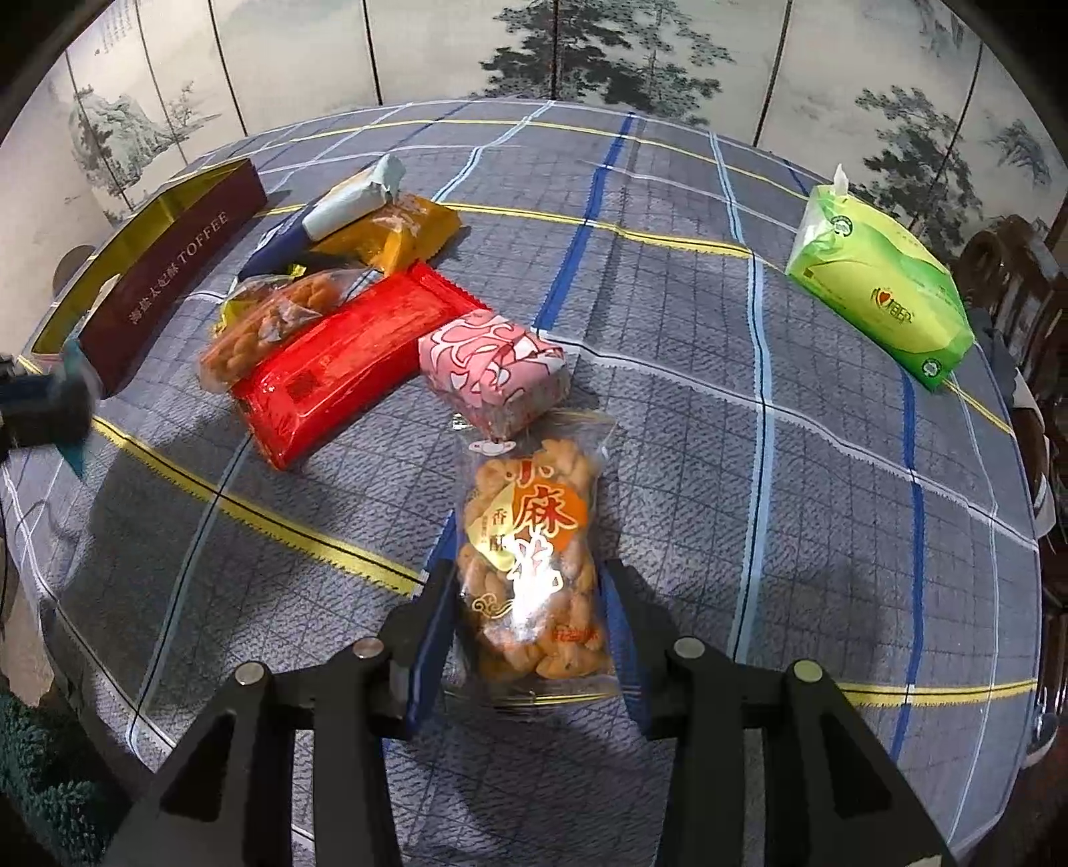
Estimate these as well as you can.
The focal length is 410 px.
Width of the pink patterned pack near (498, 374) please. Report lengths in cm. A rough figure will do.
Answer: Roughly 4 cm.
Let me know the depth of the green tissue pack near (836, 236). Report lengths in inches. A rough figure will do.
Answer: Roughly 6 in from the viewpoint.
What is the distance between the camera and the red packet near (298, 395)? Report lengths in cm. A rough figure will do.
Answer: The depth is 14 cm.
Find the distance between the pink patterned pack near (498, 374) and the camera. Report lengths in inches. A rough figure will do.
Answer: The pink patterned pack near (498, 374) sits about 5 in away.
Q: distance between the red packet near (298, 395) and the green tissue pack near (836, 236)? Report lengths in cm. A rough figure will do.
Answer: Somewhere around 29 cm.
